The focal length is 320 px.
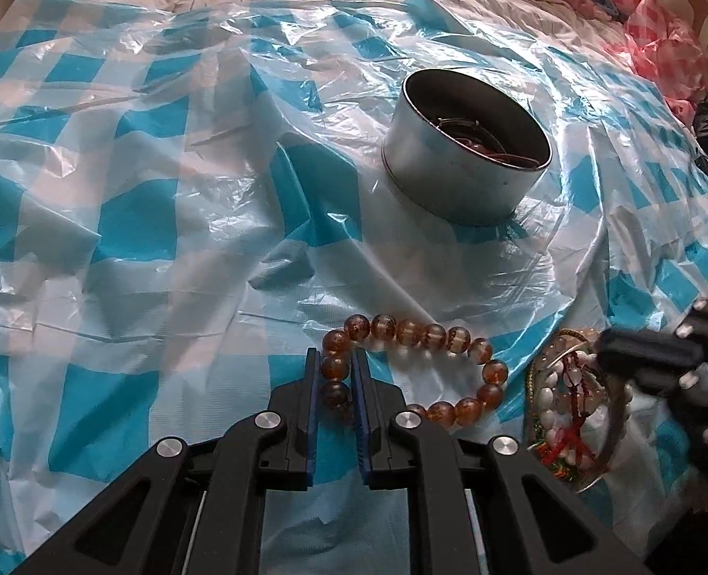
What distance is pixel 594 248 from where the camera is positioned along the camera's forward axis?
159 millimetres

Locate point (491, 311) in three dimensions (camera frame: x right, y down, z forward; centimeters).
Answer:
(6.9, 1.2, 15.0)

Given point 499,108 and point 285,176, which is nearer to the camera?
point 285,176

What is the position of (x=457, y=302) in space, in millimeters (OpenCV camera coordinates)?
(50, 7, 150)

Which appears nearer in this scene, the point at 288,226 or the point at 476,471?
the point at 476,471

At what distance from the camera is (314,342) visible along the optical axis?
0.439ft

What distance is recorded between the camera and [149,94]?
200mm

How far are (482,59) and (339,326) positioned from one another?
0.371 m

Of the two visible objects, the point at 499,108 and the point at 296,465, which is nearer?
the point at 296,465

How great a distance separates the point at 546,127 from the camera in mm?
243

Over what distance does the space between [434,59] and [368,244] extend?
0.885ft

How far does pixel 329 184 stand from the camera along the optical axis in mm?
159

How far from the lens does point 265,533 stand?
0.291ft

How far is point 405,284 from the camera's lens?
0.490 feet

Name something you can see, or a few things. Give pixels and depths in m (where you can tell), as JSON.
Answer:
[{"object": "brown beads", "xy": [417, 368], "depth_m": 0.131}, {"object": "tin", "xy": [469, 148]}]

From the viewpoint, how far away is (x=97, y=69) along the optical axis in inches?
7.16

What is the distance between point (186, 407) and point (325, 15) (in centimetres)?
46.0

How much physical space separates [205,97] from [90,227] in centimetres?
13.2
